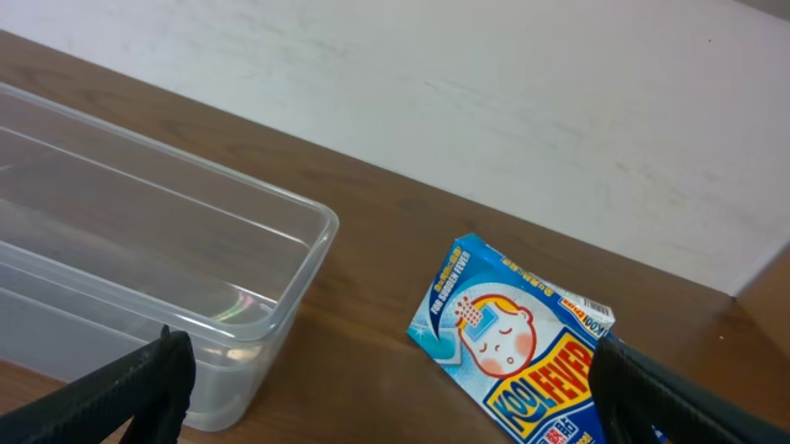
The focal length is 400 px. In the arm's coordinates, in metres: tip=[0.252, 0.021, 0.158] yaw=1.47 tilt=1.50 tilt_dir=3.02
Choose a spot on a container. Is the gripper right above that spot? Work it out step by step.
Container: pixel (152, 241)
Spot straight below the gripper: below the image
Error right in the image ≈ -0.165 m
Error up in the image ≈ 0.208 m
Image right, in the arm's axes = (cos(yaw), sin(yaw)) = (cos(1.47), sin(1.47)) = (0.101, 0.995)
Image up, in the arm's axes = (-sin(yaw), cos(yaw)) = (-0.995, 0.101)
Move = error right * image right + error up * image up = -0.165 * (0.101, 0.995) + 0.208 * (-0.995, 0.101) = (-0.224, -0.143) m
New position = tip + move = (0.252, 0.021) + (-0.224, -0.143) = (0.028, -0.122) m
Distance to move = sqrt((-0.224)^2 + (-0.143)^2) = 0.266 m
Lined up (within 0.02 m)? 0.266 >= 0.02, so no
